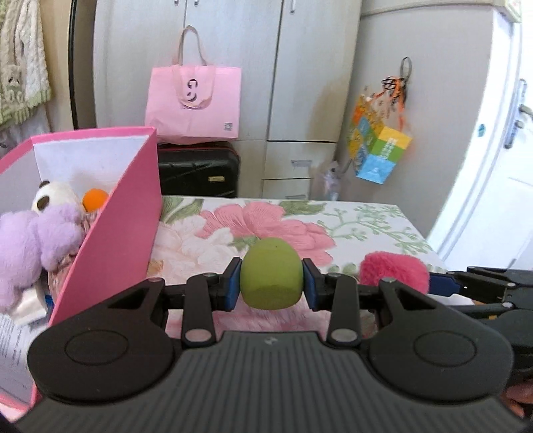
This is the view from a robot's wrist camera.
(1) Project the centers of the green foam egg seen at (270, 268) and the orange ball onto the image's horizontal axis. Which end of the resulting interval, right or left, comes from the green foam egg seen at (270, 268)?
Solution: right
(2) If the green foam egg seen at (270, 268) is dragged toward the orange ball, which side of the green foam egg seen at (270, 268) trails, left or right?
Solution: right
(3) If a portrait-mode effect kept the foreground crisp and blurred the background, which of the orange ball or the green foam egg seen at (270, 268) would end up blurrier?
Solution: the orange ball
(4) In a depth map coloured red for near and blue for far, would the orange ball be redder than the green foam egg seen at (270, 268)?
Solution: no
